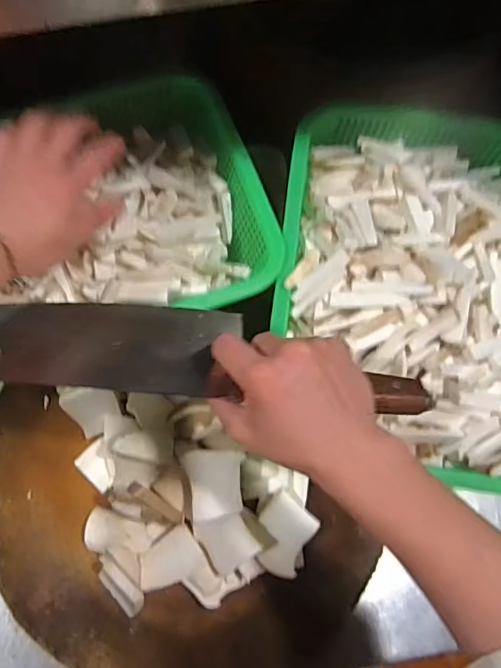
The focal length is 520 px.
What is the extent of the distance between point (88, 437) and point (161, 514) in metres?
0.123

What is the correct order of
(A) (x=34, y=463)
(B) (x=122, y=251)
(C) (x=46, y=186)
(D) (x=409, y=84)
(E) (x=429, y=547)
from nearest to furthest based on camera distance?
(E) (x=429, y=547)
(C) (x=46, y=186)
(B) (x=122, y=251)
(A) (x=34, y=463)
(D) (x=409, y=84)

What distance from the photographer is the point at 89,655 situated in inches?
18.22

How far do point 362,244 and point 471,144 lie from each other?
204 mm

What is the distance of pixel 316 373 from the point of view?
32.8 cm

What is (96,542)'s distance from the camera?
48.8cm

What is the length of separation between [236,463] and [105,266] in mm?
222

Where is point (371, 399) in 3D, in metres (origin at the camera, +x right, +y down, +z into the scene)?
(0.075, 0.044, 0.351)

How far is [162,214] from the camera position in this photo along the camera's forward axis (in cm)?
52.9

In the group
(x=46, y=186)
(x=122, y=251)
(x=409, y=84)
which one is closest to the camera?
(x=46, y=186)

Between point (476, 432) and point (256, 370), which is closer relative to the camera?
point (256, 370)

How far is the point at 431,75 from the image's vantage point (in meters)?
0.749

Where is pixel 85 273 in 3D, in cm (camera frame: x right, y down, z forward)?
(-15.8, -5.7, 47.4)

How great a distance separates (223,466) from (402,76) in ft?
1.869

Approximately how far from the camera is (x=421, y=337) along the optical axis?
48.4cm

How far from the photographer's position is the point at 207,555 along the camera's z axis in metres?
0.492

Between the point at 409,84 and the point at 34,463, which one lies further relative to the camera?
the point at 409,84

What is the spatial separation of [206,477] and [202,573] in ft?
0.324

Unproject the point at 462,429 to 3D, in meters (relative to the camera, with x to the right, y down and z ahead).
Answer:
(0.177, 0.084, 0.478)

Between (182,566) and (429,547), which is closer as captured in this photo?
(429,547)

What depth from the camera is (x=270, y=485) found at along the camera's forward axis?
52.8cm

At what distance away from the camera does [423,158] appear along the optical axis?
60.9 cm

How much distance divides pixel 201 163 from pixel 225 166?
1.28 inches
